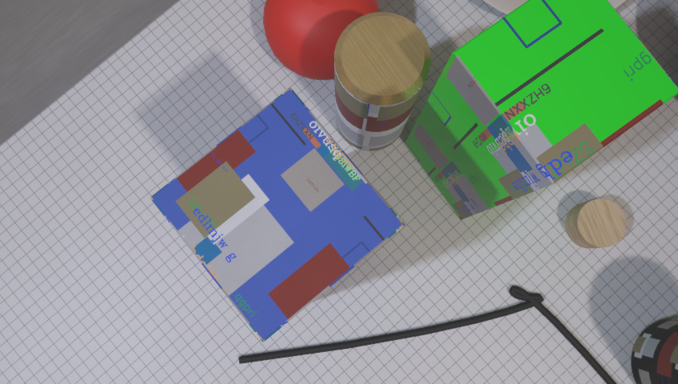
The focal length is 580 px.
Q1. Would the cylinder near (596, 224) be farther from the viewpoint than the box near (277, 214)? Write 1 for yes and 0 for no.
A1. 1

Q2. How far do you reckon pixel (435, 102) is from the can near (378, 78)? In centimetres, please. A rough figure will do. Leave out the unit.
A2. 3

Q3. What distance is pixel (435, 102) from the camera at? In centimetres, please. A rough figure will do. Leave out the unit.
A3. 32

